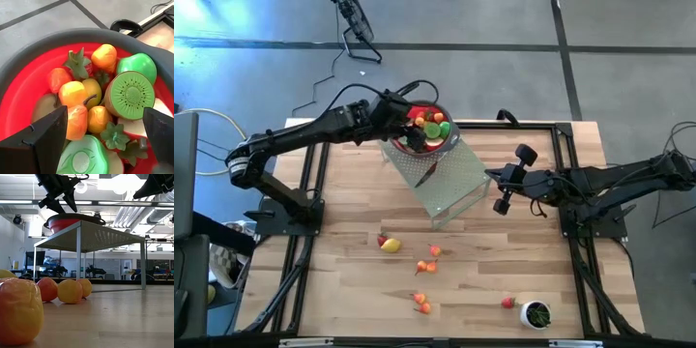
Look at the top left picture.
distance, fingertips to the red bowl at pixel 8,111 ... 0.10 meters.
